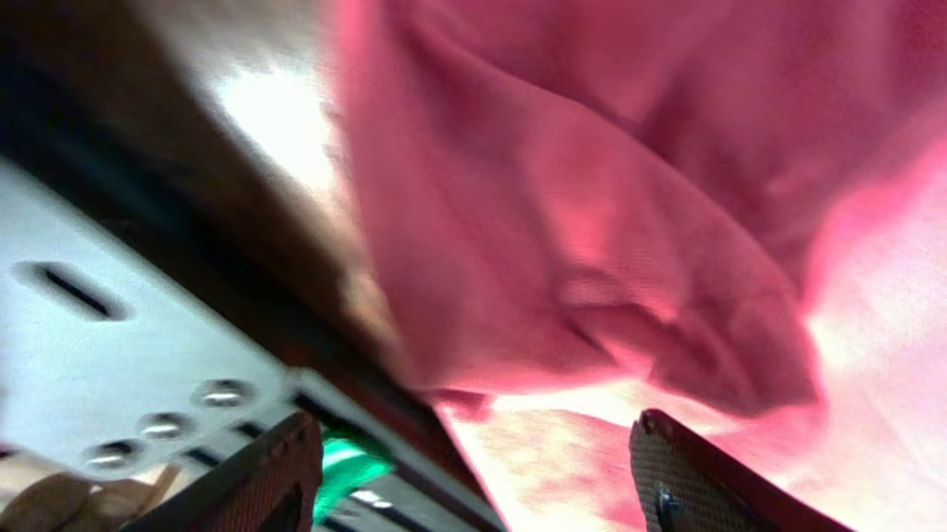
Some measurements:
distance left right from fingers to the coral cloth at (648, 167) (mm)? For the coral cloth at (648, 167): 41 mm to the right.
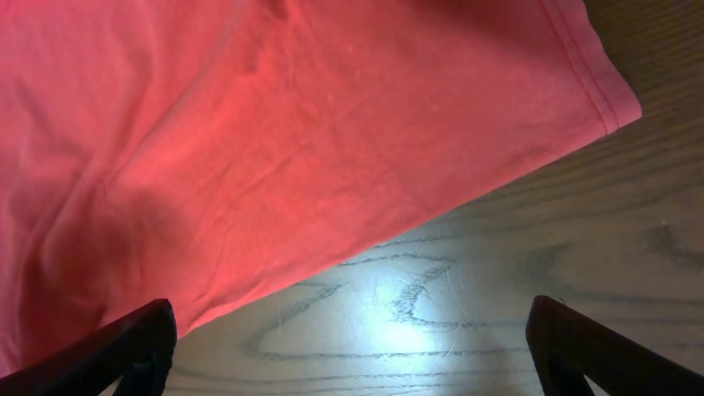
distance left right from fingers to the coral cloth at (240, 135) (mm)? For the coral cloth at (240, 135): 84 mm to the left.
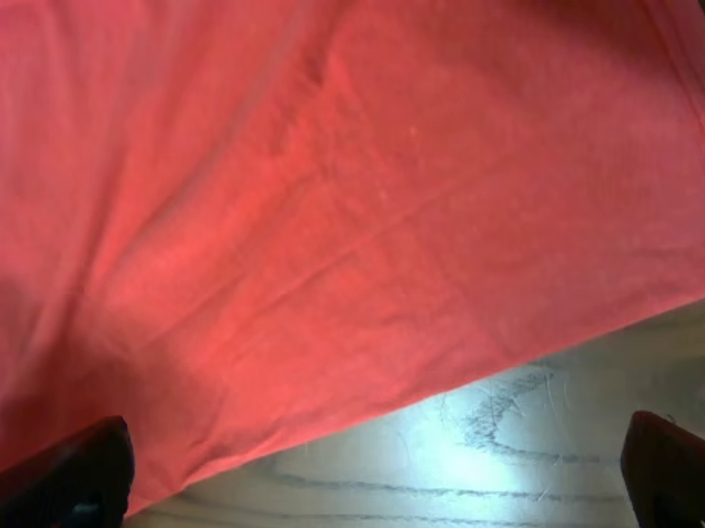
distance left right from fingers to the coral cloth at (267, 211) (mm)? For the coral cloth at (267, 211): 60 mm to the left.
